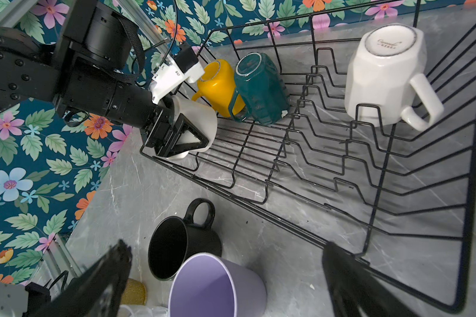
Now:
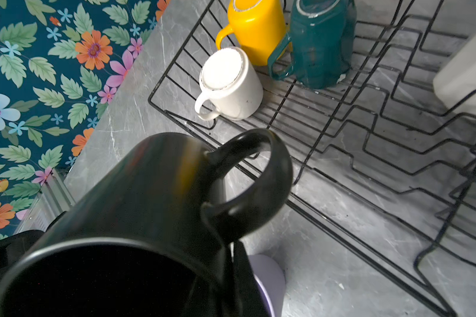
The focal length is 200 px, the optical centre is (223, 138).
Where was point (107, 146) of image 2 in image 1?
[107, 202]
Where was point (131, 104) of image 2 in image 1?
[129, 163]
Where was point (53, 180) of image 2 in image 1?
[55, 245]
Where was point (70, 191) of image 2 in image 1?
[71, 253]
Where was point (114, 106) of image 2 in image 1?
[114, 167]
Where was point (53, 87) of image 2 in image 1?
[63, 157]
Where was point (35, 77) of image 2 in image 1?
[49, 150]
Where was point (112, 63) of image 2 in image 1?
[114, 131]
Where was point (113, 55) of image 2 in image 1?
[115, 125]
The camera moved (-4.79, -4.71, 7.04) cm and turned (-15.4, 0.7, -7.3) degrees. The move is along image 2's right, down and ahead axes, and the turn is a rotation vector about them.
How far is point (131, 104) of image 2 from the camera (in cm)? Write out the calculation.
In image 1: (129, 163)
Lens distortion: small
Without the rotation = (129, 163) rotated by (15.4, -0.7, 7.3) degrees = (126, 96)
Disparity in y = 96 - 104 = -8 px, too small to triangulate
Depth by eye ≈ 54.3 cm
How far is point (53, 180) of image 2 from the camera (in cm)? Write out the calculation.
In image 1: (55, 245)
Lens distortion: small, but non-square pixels can throw off triangulation
Depth by eye ≈ 58.9 cm
